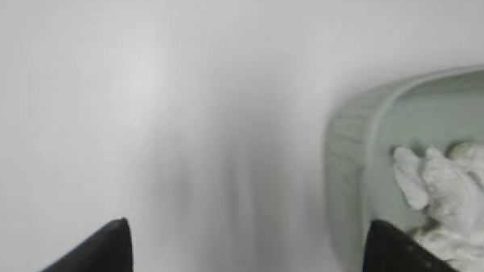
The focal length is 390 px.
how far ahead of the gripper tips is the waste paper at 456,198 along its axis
~0.125 metres
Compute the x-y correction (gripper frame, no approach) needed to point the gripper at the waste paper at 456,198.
right by 0.136 metres and down by 0.051 metres
